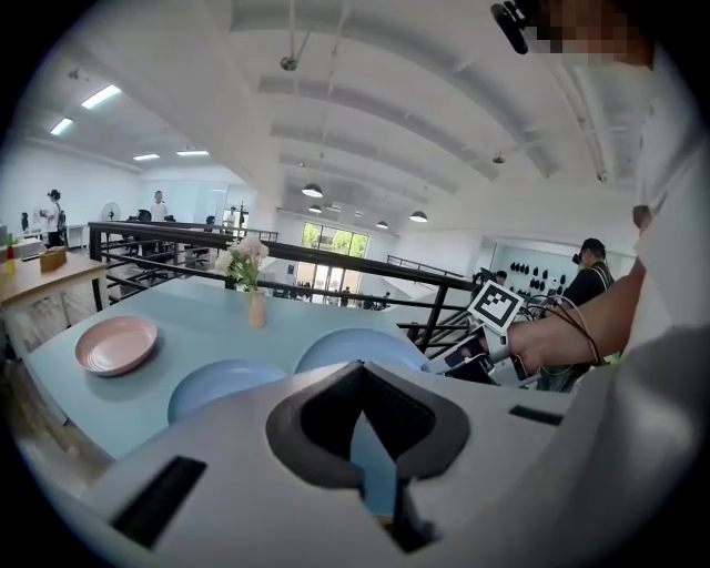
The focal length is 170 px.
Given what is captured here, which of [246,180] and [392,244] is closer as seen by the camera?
[246,180]

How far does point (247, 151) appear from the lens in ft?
8.924

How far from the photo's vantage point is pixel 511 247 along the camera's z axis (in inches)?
159.86

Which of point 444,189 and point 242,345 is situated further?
point 444,189

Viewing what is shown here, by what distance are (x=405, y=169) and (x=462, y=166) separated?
1.497m

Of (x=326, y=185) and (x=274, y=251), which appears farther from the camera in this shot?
(x=326, y=185)

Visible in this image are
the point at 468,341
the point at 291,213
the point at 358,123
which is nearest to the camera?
the point at 468,341

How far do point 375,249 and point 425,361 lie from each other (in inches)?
283.74

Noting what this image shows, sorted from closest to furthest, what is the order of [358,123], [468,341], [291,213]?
[468,341]
[358,123]
[291,213]

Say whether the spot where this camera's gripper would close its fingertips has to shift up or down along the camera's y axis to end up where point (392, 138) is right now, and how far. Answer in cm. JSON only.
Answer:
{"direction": "up", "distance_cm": 325.2}

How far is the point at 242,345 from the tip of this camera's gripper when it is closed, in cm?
47.2

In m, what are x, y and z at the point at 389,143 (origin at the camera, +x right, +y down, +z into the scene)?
(0.757, -3.231, 3.314)

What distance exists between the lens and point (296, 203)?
6217 millimetres

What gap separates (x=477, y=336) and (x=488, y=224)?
4.763m

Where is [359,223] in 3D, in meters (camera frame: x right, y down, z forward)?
(0.079, -2.353, 6.879)

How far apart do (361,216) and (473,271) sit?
4698mm

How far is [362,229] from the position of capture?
6938mm

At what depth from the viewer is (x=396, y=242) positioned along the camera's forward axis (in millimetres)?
7271

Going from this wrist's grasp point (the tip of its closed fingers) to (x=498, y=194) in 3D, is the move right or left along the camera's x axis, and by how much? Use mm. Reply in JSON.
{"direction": "right", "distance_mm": 3526}

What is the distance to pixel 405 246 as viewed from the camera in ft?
22.525

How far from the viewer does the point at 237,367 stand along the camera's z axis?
1.005 feet

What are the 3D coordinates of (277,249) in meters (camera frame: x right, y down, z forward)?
(-0.422, -0.158, 0.825)

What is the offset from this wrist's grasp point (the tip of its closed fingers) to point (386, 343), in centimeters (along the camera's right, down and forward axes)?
(4.4, 6.5, 18.3)

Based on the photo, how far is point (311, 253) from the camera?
879 millimetres

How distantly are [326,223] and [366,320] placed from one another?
256.03 inches

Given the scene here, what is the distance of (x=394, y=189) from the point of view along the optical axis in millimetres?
5188

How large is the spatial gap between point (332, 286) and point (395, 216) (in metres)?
4.247
